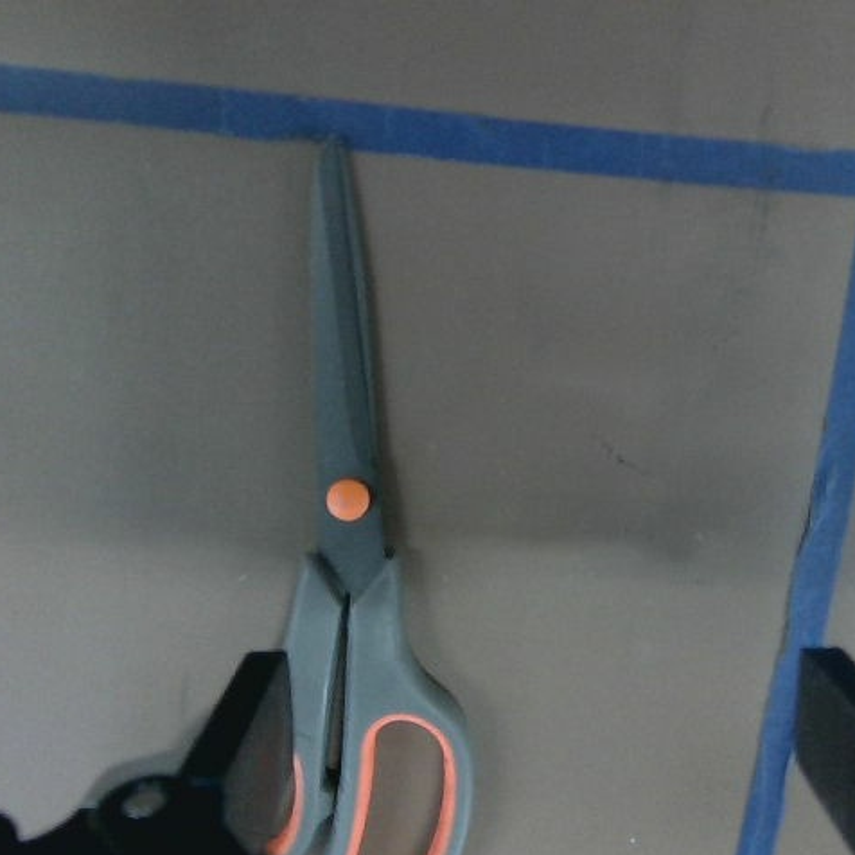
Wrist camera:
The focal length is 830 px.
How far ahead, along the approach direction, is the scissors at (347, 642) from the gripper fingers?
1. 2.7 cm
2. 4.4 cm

2

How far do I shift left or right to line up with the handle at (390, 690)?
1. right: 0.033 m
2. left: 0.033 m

2

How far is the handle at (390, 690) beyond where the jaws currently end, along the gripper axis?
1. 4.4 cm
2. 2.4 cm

1

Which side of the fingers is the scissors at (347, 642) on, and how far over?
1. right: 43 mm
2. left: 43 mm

2

